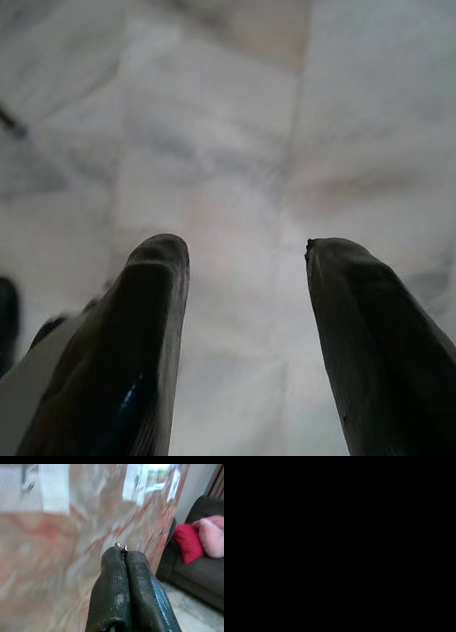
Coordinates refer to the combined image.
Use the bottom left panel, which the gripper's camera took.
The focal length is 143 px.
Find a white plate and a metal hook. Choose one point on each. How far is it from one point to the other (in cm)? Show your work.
White plate: at (52, 488), depth ≈ 13.2 cm
Metal hook: at (26, 486), depth ≈ 11.4 cm
Difference in the image plane ≈ 1.5 cm
Depth difference = 13.2 − 11.4 = 1.8 cm
Distance = √(difference in the image plane² + depth difference²) = √(1.5² + 1.8²) = 2.3 cm
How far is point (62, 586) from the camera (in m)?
0.195
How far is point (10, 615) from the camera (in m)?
0.146
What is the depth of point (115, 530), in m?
0.257
